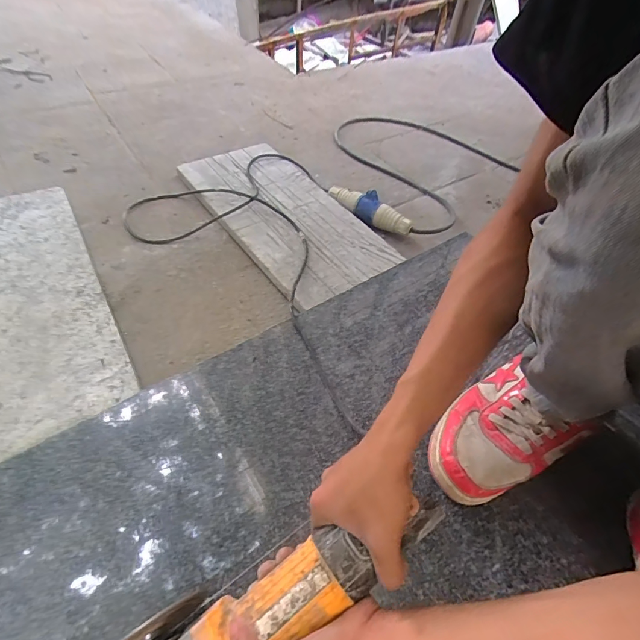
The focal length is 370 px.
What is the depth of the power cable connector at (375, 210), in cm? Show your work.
Edges: (329, 188), (409, 232)
True size ≈ 19.0 cm
Apparent size = √((409 − 329)² + (232 − 188)²) = 91 px
Depth = focal length × true size ÷ apparent size = 370 × 19.0 ÷ 91 = 77.3 cm
